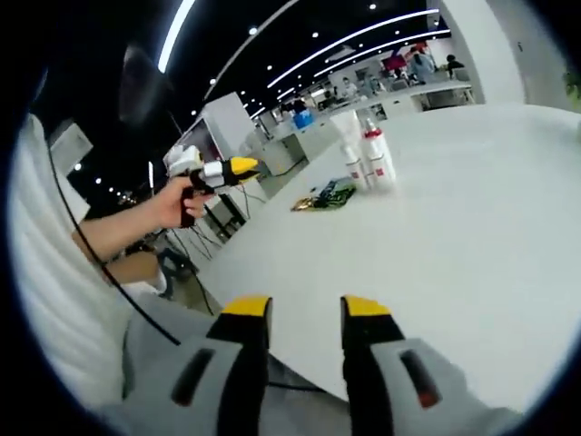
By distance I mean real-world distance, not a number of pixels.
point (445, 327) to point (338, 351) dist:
126 millimetres
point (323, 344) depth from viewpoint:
197 millimetres
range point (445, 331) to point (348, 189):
387 millimetres
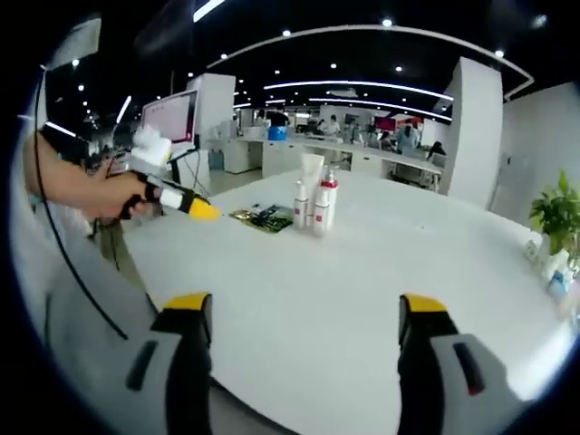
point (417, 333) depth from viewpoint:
63 millimetres
